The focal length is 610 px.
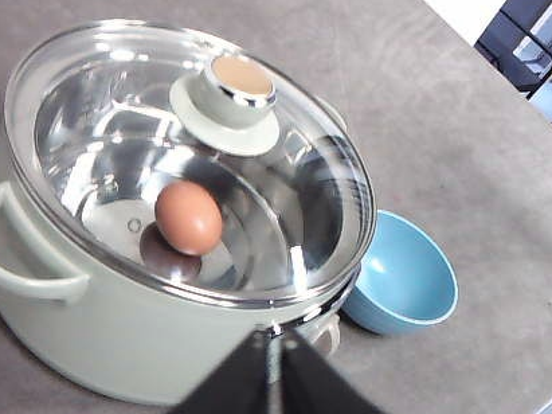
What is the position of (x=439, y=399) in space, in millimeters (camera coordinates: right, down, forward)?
(137, 162, 509)

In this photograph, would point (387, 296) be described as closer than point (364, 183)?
No

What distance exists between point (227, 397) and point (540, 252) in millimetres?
705

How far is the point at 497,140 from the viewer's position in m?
0.866

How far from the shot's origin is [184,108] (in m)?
0.350

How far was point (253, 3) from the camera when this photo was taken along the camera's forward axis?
0.840 m

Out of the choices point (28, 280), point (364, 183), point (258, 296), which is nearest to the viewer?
point (28, 280)

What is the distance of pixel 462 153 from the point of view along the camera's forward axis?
0.802 m

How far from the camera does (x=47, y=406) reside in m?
0.376

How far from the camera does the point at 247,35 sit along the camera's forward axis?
775 millimetres

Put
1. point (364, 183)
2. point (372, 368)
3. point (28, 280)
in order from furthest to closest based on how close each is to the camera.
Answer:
point (372, 368) > point (364, 183) > point (28, 280)

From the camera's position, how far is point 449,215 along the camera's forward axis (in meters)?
0.695

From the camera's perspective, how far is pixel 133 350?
334 millimetres

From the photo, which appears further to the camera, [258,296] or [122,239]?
[122,239]

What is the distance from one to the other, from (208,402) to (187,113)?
0.270 metres

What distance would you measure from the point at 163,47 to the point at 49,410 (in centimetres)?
25.5

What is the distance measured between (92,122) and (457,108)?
603mm

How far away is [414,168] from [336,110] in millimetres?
117

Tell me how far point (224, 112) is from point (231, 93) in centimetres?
1.1

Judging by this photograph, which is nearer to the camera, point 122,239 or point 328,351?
point 328,351

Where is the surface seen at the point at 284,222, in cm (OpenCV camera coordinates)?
(0.6, 1.2, 48.2)

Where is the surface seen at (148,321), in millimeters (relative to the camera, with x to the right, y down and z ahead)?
(-67, 60, 317)

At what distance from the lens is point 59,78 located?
0.382 meters
